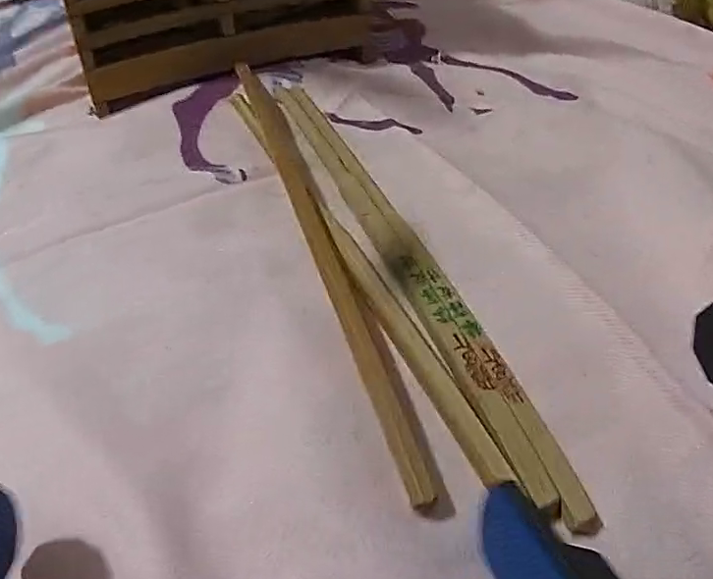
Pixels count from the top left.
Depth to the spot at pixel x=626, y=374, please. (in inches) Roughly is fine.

The depth is 6 inches.

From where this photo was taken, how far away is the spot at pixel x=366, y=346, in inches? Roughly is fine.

That's 6 inches.

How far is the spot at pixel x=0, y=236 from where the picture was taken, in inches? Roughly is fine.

8 inches from the camera.

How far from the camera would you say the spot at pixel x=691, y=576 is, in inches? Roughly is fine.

4 inches, roughly.

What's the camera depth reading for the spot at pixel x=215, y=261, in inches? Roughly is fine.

It's 7 inches away.

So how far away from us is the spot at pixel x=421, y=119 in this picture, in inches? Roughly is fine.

The camera is 10 inches from the spot at pixel x=421, y=119.

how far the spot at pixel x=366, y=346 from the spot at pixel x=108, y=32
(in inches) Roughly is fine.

My estimate is 7 inches.

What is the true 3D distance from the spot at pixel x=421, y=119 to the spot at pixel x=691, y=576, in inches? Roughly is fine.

Straight line: 8 inches.

